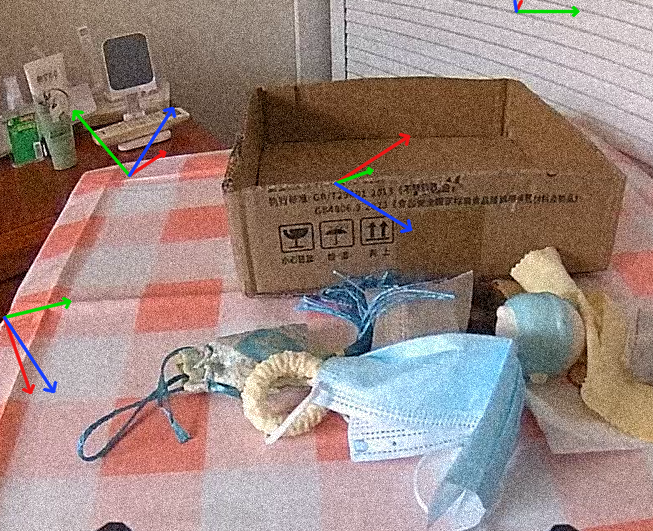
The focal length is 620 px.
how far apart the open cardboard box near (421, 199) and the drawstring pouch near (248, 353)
about 13.4 centimeters
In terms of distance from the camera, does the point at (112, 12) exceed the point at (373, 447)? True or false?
true
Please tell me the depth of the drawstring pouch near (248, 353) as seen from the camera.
about 31.6 centimeters
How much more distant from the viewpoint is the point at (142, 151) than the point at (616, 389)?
about 50.2 centimeters
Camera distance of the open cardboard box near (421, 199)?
about 35.9 centimeters
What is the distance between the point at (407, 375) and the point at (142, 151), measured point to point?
about 62.5 centimeters
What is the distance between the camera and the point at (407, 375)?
about 27.2 centimeters
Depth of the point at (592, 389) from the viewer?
about 28.0 centimeters
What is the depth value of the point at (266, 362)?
about 30.0 centimeters
